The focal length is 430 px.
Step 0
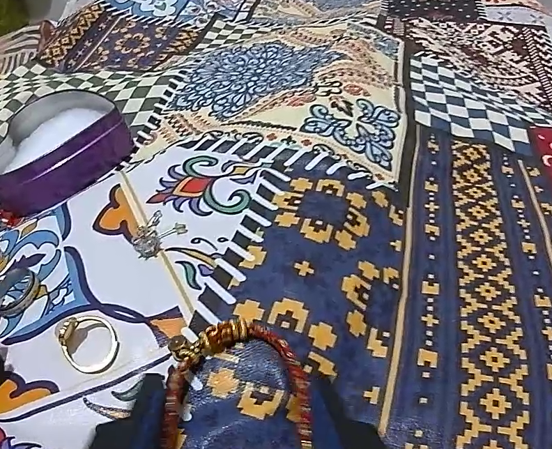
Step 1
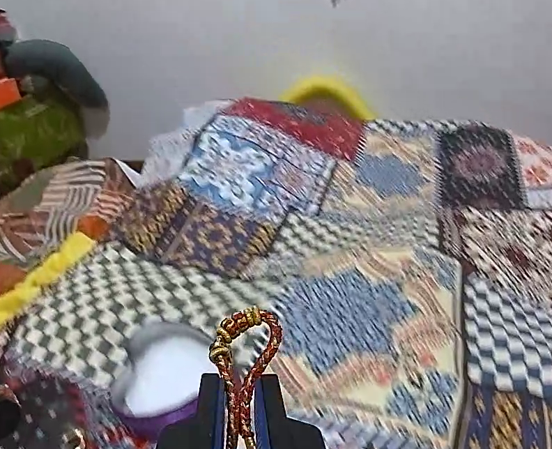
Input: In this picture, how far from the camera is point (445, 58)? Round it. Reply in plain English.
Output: Seen from the camera, point (445, 58) lies at a depth of 1.24 m.
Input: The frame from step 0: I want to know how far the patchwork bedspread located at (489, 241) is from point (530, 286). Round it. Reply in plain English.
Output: The patchwork bedspread located at (489, 241) and point (530, 286) sit about 0.03 m from each other.
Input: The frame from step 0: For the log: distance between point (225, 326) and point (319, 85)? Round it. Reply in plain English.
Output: The Euclidean distance from point (225, 326) to point (319, 85) measures 0.18 m.
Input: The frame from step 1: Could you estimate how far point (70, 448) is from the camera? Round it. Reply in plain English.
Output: By my estimate, point (70, 448) is 0.28 m from the camera.
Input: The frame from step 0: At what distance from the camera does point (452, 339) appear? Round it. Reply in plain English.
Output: Relative to the camera, point (452, 339) sits at a depth of 0.14 m.
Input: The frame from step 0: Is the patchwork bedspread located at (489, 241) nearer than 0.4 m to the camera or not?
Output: yes
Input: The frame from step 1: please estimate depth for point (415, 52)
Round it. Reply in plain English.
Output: The z-distance from the camera to point (415, 52) is 1.26 m.
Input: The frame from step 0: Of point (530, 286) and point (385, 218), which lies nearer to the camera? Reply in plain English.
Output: Of the two, point (530, 286) and point (385, 218), the one nearest the camera is point (530, 286).
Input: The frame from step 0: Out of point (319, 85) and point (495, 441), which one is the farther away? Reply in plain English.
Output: Comparing how far point (319, 85) and point (495, 441) are from the camera, the farther is point (319, 85).
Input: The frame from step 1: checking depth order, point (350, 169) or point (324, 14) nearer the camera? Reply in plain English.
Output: Between point (350, 169) and point (324, 14), the one that comes first in depth is point (350, 169).
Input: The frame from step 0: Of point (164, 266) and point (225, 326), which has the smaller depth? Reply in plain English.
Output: Between point (164, 266) and point (225, 326), the lens is nearest to point (225, 326).
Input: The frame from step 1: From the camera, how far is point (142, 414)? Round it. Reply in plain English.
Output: The depth of point (142, 414) is 0.28 m.
